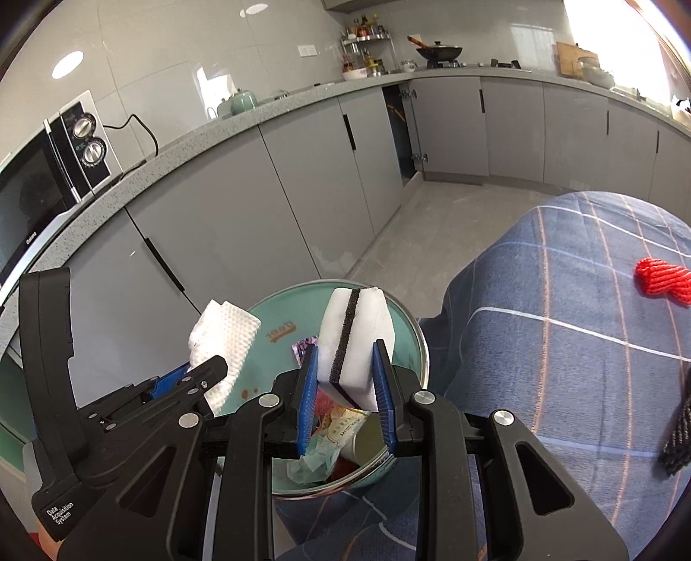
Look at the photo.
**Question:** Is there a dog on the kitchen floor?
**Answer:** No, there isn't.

**Question:** depth check: the blue checked cloth at (562, 345) beyond the towel at (225, 337)? True or false?
**Answer:** false

**Question:** Depth-wise, which is further back, the spot at (435, 307) or the spot at (215, 363)?
**Answer:** the spot at (435, 307)

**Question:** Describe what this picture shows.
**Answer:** A black gripper with blue-edged fingers holds a white bundle with a dark stripe above a bin of rubbish, beside a table with a blue checked cloth in a kitchen with grey cabinets.

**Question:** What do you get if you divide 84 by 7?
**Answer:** Dividing 84 by 7 gives 12.

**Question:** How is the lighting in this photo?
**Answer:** The kitchen is fairly well lit, with a very bright, washed-out area at the upper right.

**Question:** camera to the spot at (558, 381) distance pls
(Unit: centimetres)
**Answer:** 12.3 cm

